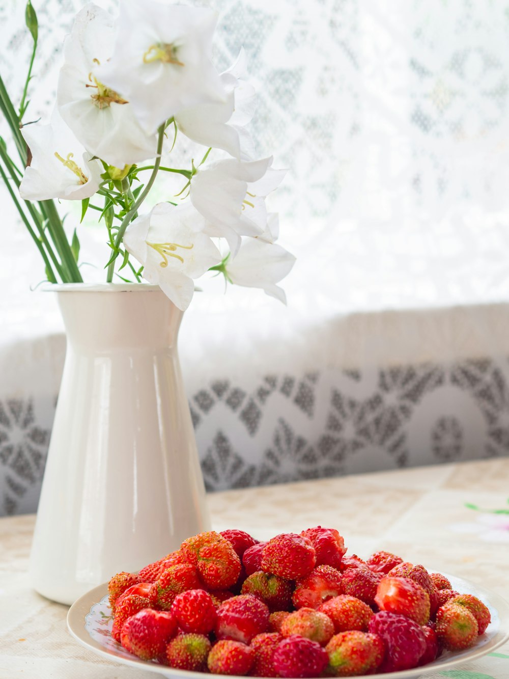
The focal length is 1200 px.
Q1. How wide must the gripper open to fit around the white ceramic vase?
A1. 0.091 m

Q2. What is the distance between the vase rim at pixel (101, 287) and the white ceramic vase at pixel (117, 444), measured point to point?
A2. 0.099 m

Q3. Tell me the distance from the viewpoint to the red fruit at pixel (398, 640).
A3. 0.591 m

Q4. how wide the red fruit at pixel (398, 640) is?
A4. 0.029 m

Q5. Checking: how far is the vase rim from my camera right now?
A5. 0.727 m

